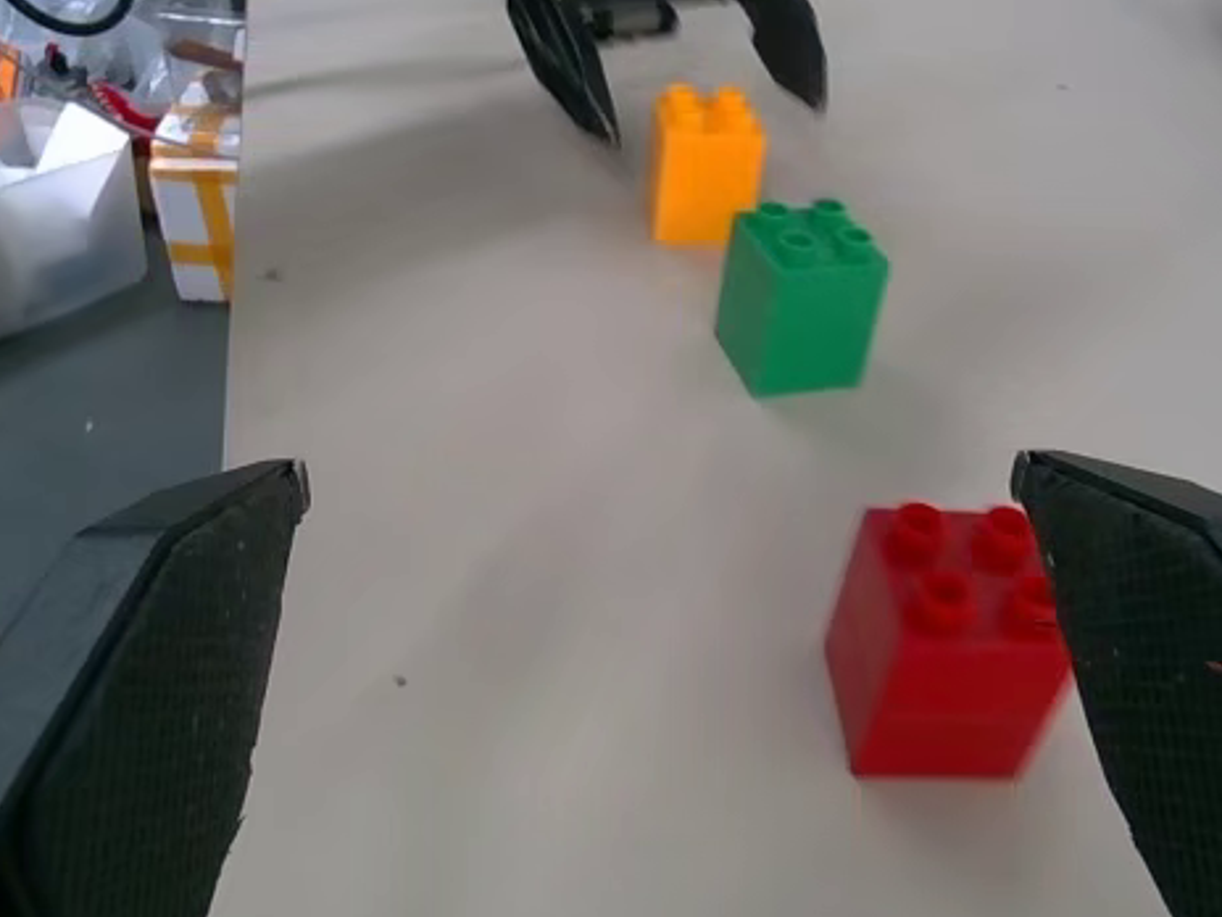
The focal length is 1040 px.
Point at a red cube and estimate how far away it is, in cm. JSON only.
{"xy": [944, 639], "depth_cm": 15.9}
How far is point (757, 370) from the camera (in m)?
0.277
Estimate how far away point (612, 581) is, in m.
0.227
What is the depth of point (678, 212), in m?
0.336
